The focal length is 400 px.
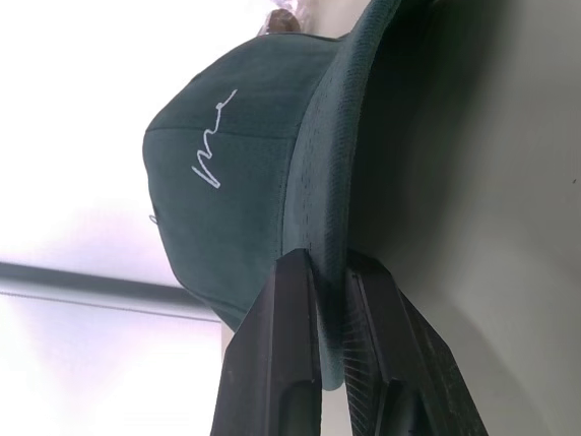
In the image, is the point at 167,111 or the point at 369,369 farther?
the point at 167,111

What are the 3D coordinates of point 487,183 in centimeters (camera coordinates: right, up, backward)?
(5.0, 0.9, -10.3)

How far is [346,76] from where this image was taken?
85mm

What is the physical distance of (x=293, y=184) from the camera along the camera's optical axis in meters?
0.142

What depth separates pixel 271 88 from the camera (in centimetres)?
17.2

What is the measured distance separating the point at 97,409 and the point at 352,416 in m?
0.928

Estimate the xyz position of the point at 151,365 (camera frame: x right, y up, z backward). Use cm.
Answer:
(-29.4, -31.3, -84.0)

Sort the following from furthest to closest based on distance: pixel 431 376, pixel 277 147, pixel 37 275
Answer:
pixel 37 275 > pixel 277 147 > pixel 431 376

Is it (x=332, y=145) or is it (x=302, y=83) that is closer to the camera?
(x=332, y=145)

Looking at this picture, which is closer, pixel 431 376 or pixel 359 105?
pixel 431 376

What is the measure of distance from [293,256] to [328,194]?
15mm

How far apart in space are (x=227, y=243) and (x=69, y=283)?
75.2cm

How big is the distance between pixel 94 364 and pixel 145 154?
75.3 cm

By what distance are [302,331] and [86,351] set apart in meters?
0.886

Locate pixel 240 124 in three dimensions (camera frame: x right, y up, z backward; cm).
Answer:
(-2.1, 3.9, -16.9)

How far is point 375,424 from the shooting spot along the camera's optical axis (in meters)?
0.063

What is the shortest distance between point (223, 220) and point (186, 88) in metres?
0.080

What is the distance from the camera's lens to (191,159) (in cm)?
18.7

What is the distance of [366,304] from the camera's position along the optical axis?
0.070 meters

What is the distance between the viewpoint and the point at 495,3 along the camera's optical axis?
115 millimetres

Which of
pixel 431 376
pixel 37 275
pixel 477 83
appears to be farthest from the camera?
pixel 37 275

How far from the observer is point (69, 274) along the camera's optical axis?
0.800 m

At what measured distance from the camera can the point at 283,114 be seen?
0.520 ft
